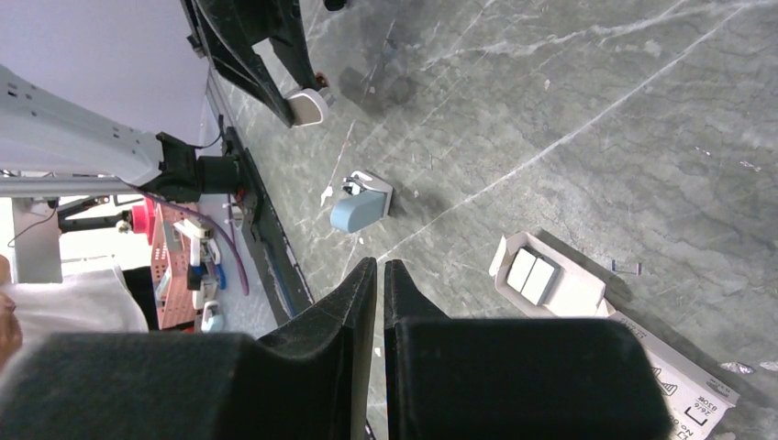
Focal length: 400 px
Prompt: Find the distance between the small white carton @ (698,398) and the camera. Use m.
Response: 0.161

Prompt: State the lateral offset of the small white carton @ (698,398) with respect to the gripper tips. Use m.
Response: right by 0.130

